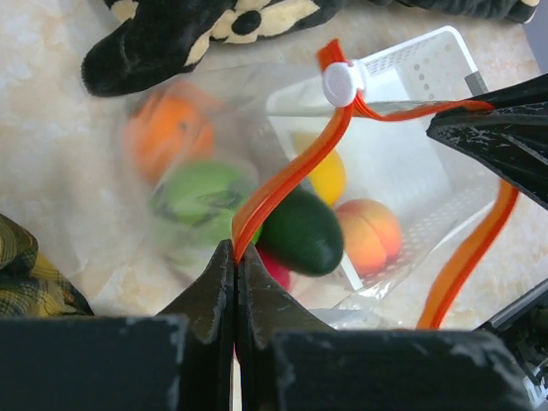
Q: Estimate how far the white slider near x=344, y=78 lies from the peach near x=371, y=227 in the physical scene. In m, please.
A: Around 0.261 m, point to point.
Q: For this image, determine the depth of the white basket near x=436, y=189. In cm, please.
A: 51.6 cm, roughly.
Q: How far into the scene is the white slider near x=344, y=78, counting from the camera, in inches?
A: Its depth is about 5.7 in.
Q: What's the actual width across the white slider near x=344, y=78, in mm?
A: About 16 mm.
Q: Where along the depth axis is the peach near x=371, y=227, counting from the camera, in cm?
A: 37.7 cm from the camera.
